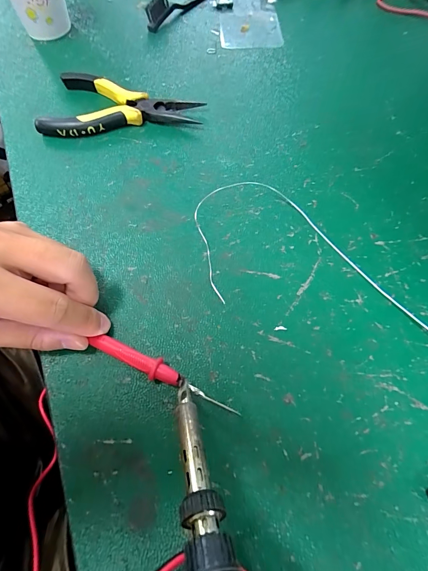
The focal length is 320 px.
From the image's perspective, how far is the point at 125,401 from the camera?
202 millimetres

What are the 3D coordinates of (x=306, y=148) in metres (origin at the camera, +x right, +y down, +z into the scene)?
(0.083, -0.125, 0.291)

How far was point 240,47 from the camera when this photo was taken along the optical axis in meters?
0.358

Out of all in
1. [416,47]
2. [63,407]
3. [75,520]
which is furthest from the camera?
[416,47]

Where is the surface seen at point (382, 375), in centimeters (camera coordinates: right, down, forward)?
(10.4, 5.5, 21.3)

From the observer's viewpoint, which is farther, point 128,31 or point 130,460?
point 128,31

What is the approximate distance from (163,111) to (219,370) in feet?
0.790

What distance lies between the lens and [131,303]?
0.228 meters

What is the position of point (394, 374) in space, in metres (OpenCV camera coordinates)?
(0.111, 0.054, 0.213)

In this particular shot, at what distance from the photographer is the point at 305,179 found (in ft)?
0.902

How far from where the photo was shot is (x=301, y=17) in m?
0.387

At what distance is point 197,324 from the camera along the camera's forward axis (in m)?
0.222

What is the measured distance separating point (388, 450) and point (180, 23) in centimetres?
48.0

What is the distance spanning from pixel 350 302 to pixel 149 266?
145 mm

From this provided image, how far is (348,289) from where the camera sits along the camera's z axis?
235mm

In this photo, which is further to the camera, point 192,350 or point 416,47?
point 416,47

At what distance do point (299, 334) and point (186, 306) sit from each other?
78 mm

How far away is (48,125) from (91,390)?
0.786 ft

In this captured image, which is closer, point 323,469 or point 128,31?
point 323,469

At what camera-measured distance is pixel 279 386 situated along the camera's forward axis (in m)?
0.208

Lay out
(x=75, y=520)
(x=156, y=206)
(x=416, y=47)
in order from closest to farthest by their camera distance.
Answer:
1. (x=75, y=520)
2. (x=156, y=206)
3. (x=416, y=47)

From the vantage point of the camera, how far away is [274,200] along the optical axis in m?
0.266

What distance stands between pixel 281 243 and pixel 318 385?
0.103m
